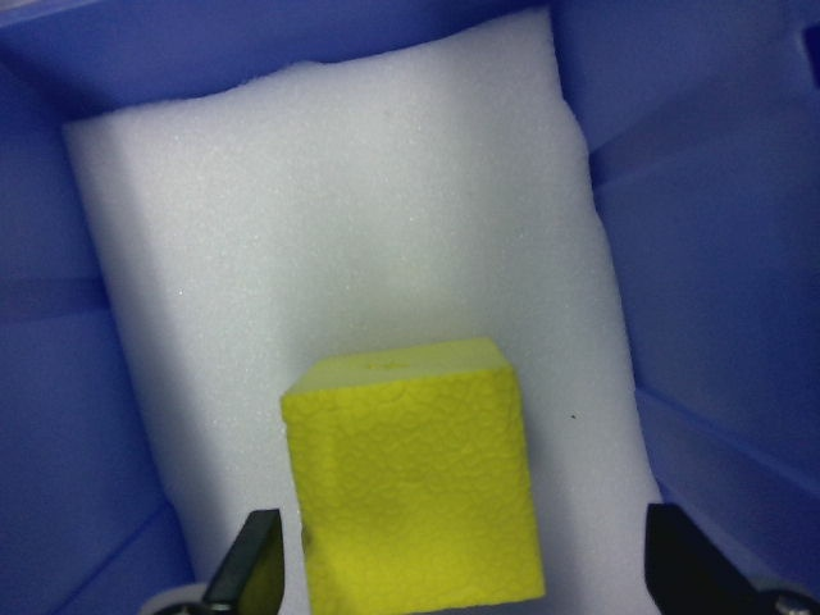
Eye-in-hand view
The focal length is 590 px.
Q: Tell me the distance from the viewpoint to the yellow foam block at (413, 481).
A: Maybe 0.146 meters.
